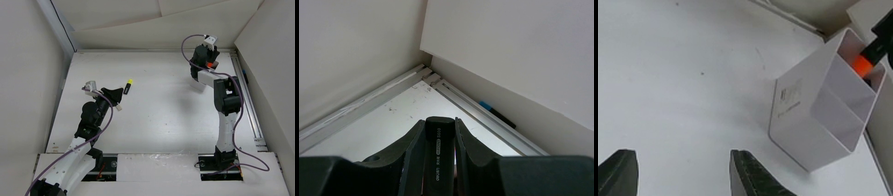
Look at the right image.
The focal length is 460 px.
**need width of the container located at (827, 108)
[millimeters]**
156 millimeters

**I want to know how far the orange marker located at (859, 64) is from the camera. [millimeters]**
647 millimeters

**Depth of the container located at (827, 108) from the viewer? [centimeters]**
61.5 centimeters

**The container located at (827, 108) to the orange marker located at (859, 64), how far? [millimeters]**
90 millimeters

